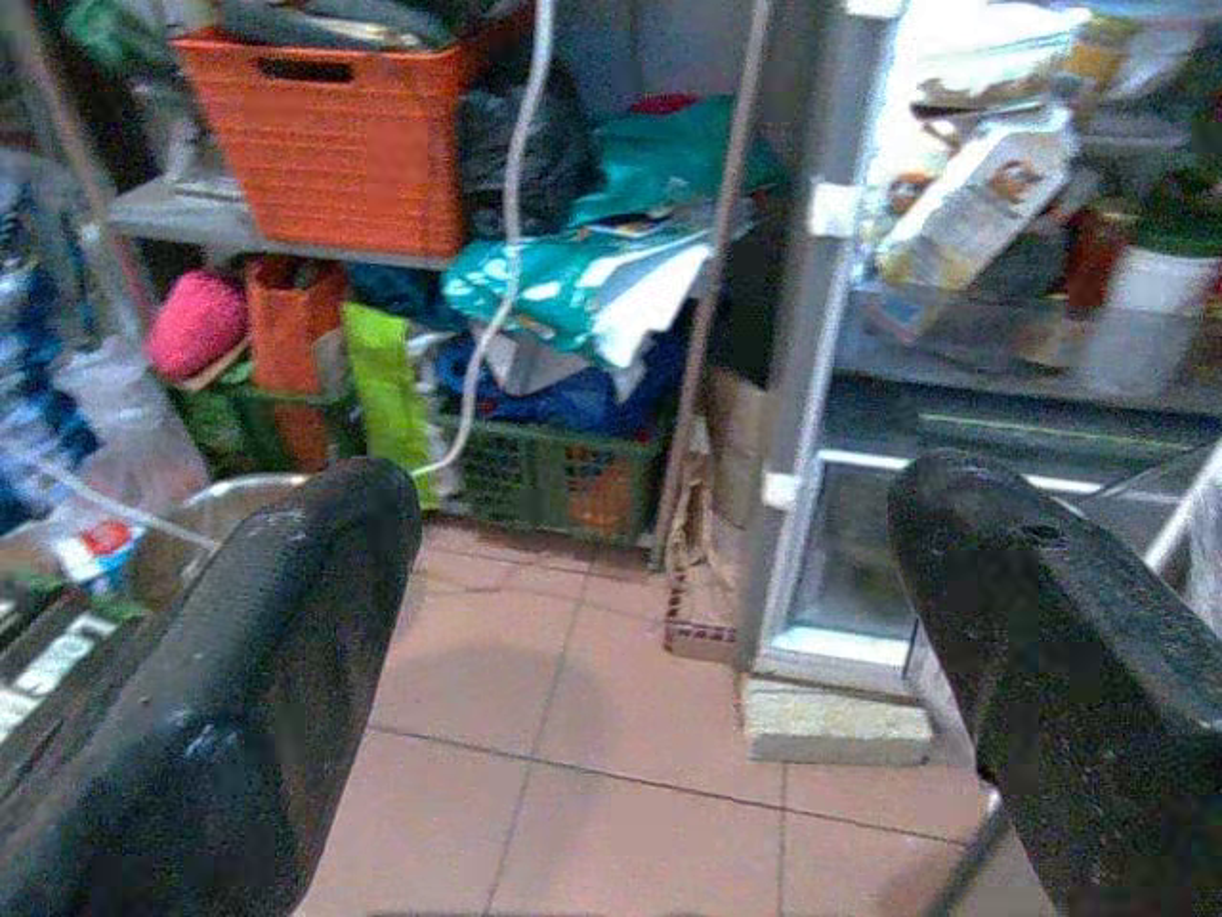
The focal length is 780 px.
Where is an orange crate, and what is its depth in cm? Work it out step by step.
Position in the image: (337, 138)
Opposite edges: (354, 53), (368, 249)
Size in the image = sqrt((368 - 354)^2 + (249 - 53)^2) = 196 px
Actual size: about 20.0 cm
Depth = focal length * actual size / size in the image = 780 * 20.0 / 196 = 79.6 cm
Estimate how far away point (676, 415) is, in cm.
95.8
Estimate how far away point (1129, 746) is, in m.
0.060
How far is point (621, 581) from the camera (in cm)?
108.7
